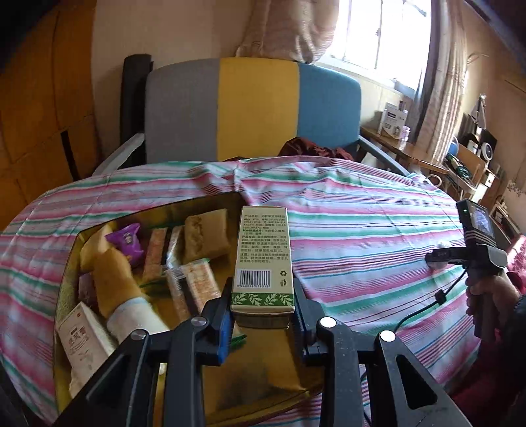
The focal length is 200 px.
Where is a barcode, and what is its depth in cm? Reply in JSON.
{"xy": [255, 279], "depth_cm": 9.6}
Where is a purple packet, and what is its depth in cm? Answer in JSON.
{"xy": [128, 243], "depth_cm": 23.0}
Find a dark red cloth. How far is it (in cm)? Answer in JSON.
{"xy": [312, 149], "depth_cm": 68.2}
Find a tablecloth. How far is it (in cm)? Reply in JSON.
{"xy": [361, 230], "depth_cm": 34.7}
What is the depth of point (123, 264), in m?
0.191
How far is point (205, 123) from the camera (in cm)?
82.5
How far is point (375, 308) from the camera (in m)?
0.222
